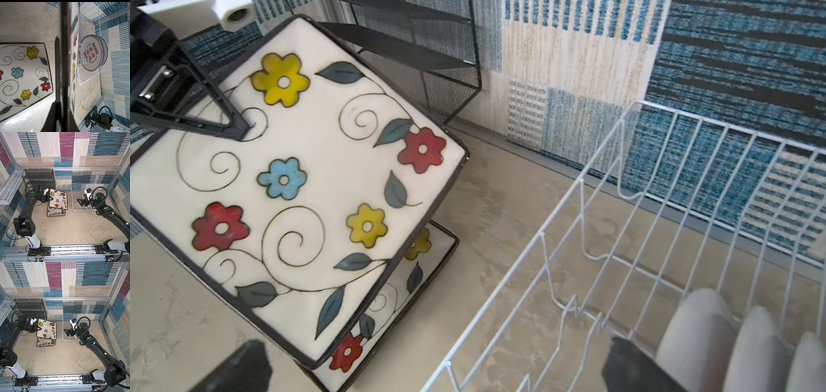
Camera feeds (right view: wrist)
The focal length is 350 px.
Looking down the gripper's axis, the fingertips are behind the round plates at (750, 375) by 53mm.
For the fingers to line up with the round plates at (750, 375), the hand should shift 159mm to the right.
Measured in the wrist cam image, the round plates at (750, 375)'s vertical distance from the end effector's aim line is 80mm down.
